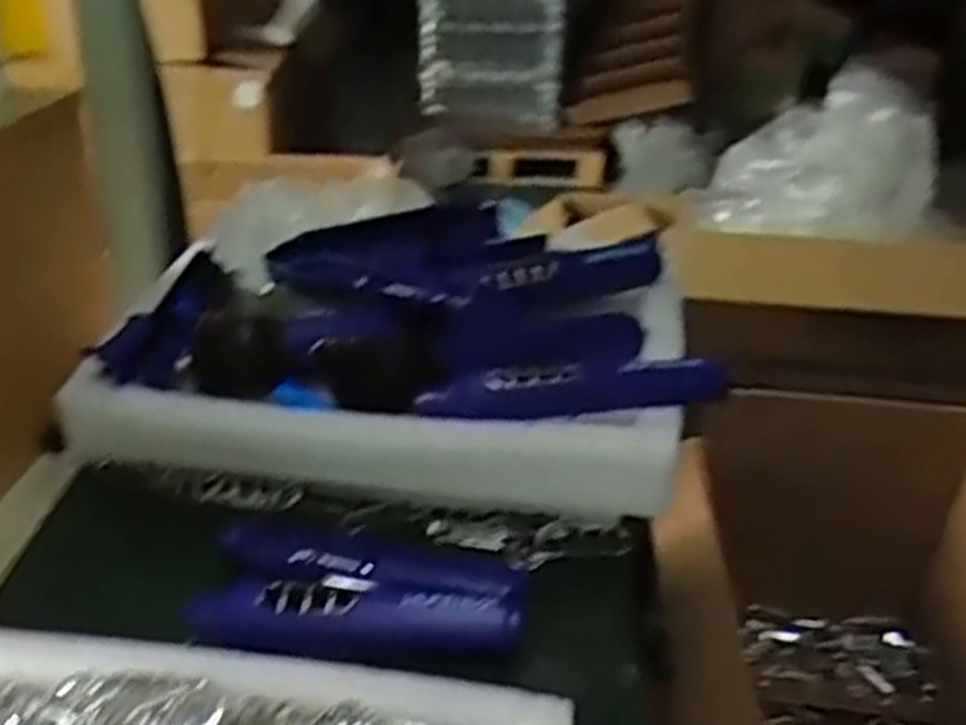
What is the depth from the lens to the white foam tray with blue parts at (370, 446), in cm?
68.3
